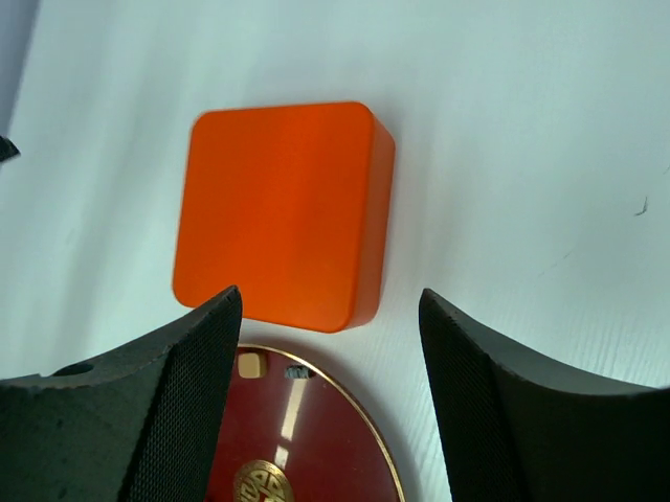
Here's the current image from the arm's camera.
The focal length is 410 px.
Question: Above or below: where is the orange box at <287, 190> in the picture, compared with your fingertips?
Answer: Above.

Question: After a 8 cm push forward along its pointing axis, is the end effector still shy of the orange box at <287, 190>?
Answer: Yep.

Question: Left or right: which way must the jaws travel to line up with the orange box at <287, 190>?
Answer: Left.

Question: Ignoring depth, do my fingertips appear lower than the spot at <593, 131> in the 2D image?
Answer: Yep.

